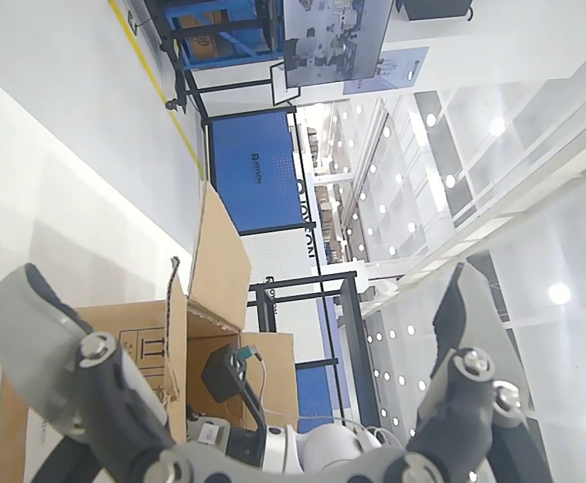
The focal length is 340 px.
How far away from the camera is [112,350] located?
79 mm

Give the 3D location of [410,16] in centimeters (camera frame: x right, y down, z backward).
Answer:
(103.3, -198.2, -297.4)

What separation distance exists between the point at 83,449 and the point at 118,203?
493mm

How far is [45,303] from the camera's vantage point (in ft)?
0.279

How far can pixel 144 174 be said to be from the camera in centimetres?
221.2

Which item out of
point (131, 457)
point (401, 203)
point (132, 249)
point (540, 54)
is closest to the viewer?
point (131, 457)

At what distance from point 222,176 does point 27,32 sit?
2552 mm

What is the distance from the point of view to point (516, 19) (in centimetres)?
304.4

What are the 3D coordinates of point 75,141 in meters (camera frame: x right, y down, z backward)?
(-0.971, -0.447, -1.485)

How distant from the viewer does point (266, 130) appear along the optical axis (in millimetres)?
3966

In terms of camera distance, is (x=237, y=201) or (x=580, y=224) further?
(x=580, y=224)

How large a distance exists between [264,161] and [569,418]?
5.074 m

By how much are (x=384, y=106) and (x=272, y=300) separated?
4.900 meters

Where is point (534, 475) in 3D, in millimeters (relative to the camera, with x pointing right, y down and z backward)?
(51, 49, -67)

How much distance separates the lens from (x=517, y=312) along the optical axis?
15.491 ft

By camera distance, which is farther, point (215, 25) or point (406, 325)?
point (406, 325)

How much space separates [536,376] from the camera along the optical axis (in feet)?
14.483

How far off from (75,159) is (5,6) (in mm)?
1272

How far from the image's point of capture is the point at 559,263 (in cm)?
435.2

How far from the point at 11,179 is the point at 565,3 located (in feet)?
14.802

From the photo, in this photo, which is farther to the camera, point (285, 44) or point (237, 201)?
point (237, 201)

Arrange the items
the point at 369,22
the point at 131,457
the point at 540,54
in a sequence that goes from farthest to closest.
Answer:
the point at 540,54 > the point at 369,22 > the point at 131,457

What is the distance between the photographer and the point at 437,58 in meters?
3.292
